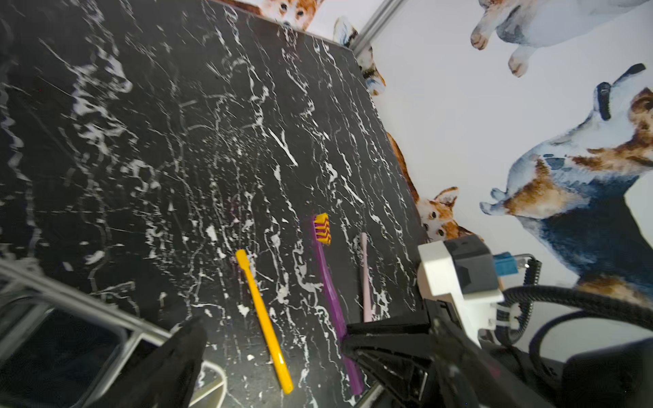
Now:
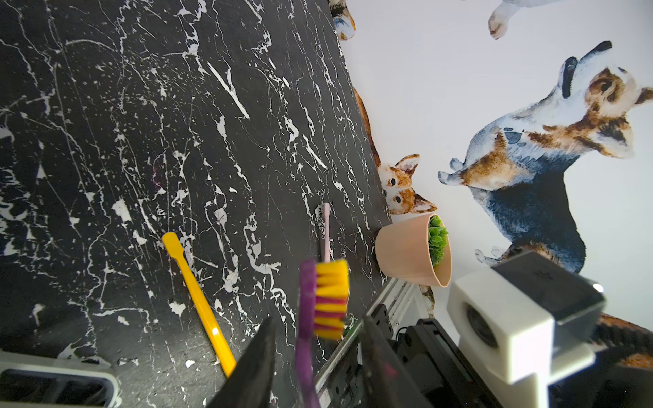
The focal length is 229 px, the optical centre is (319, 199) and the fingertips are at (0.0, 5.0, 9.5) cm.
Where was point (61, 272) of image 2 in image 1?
[176, 272]
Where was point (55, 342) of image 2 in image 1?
[169, 320]
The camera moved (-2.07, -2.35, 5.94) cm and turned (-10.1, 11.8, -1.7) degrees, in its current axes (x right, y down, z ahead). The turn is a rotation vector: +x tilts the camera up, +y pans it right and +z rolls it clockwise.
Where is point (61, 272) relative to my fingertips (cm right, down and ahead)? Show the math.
Same point in image 1: (176, 272)
Lens distortion: small
With the camera's turn undone = (176, 272) rotated by (10.1, -11.8, 1.7) degrees = (106, 232)
Disparity in x = 106 - 61 = 45 px
Pixels from centre = 106 - 319 = -213 px
Depth = (focal length * move right - pixels from centre * move ahead) / disparity = (229 * (-2.07) - (-213) * 5.94) / 45 = (-474.03 - (-1265.22)) / 45 = 791.19 / 45 = 17.6 cm
Right of the camera ≈ -19.9 cm
Down from the camera ≈ 5.3 cm
Offset = (right, down, depth) - fingertips = (-19.9, 5.3, 17.6) - (0.0, 5.0, 9.5) = (-19.9, 0.3, 8.1) cm
Between the fingers? no
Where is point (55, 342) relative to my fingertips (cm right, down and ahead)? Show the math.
Same point in image 1: (169, 320)
Lens distortion: small
With the camera's turn undone = (169, 320) rotated by (10.1, -11.8, 1.7) degrees = (103, 283)
Disparity in y = 283 - 342 = -59 px
Pixels from centre = 283 - 199 = 84 px
Depth = (focal length * move down - pixels from centre * move ahead) / disparity = (229 * (-2.35) - 84 * 5.94) / (-59) = (-538.15 - 498.96) / (-59) = -1037.11 / (-59) = 17.6 cm
Right of the camera ≈ -20.4 cm
Down from the camera ≈ 10.4 cm
Offset = (right, down, depth) - fingertips = (-20.4, 10.4, 17.6) - (0.0, 5.0, 9.5) = (-20.4, 5.4, 8.1) cm
Between the fingers? no
